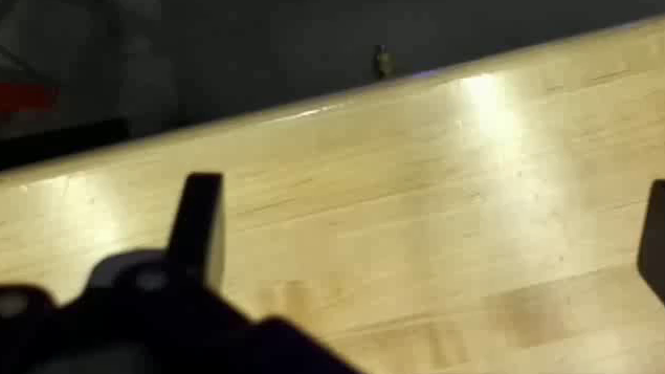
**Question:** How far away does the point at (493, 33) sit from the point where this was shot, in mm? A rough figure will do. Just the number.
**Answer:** 1282

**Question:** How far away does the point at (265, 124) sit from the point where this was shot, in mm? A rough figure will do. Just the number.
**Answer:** 326

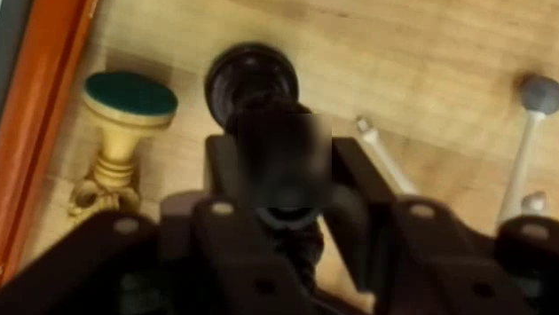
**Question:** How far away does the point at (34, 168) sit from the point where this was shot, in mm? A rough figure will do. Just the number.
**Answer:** 201

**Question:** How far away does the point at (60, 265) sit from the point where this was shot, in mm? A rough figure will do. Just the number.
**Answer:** 104

